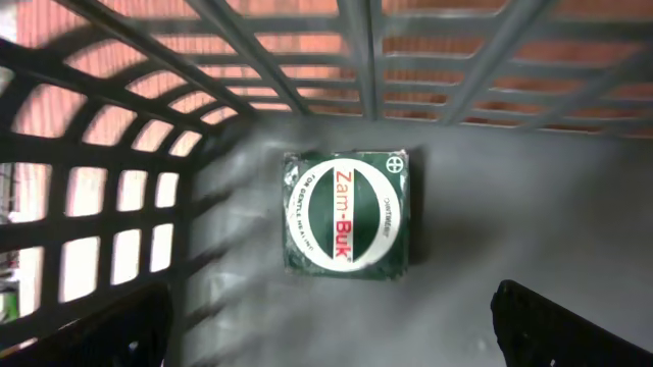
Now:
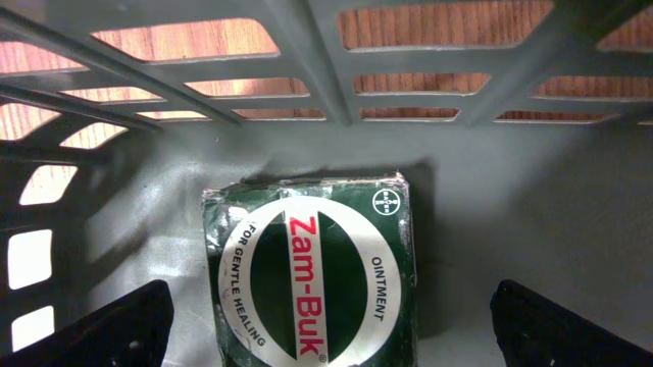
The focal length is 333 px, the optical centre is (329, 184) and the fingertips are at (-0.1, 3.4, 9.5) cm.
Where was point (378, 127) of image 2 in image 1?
[393, 123]
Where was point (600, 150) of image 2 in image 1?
[529, 145]
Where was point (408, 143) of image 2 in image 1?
[411, 135]
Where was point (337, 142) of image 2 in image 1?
[367, 131]
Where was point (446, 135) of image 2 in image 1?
[436, 129]
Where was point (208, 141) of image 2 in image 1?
[286, 127]
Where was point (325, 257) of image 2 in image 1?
[356, 196]
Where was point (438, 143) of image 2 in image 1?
[430, 134]
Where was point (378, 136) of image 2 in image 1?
[392, 129]
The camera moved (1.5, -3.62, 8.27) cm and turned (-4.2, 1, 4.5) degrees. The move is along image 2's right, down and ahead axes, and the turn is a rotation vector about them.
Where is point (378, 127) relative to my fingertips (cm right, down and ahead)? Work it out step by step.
In image 1: (393, 123)
Lens distortion: small
Without the rotation = (393, 123) rotated by (4.2, -1, -4.5) degrees = (382, 93)
Parallax in y = 93 − 127 = -34 px
Pixels from centre = 93 − 184 = -91 px
Depth = (focal length × move down − pixels from centre × move ahead) / parallax = (333 × (-3.62) − (-91) × 8.27) / (-34) = (-1205.46 − (-752.57)) / (-34) = -452.89 / (-34) = 13.3 cm
Right of the camera = (x − centre x) × depth / focal length = (378 − 329) × 13.3 / 333 = 2.0 cm
Down from the camera = (y − centre y) × depth / focal length = (127 − 184) × 13.3 / 333 = -2.3 cm
Offset = (right, down, depth) − fingertips = (2.0, -2.3, 13.3) − (-0.1, 3.4, 9.5) = (2.1, -5.7, 3.8) cm
Between the fingers? no
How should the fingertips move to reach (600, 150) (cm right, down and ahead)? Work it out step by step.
In image 1: (529, 145)
Lens distortion: small
Without the rotation = (529, 145) rotated by (4.2, -1, -4.5) degrees = (519, 105)
Parallax in x = 519 − 600 = -81 px
Pixels from centre = 519 − 329 = 190 px
Depth = (focal length × move right − pixels from centre × move ahead) / parallax = (333 × 1.5 − 190 × 8.27) / (-81) = (499.5 − 1571.3) / (-81) = -1071.8 / (-81) = 13.2 cm
Right of the camera ≈ 10.9 cm
Down from the camera ≈ -1.4 cm
Offset = (right, down, depth) − fingertips = (10.9, -1.4, 13.2) − (-0.1, 3.4, 9.5) = (11.0, -4.8, 3.7) cm
Between the fingers? no
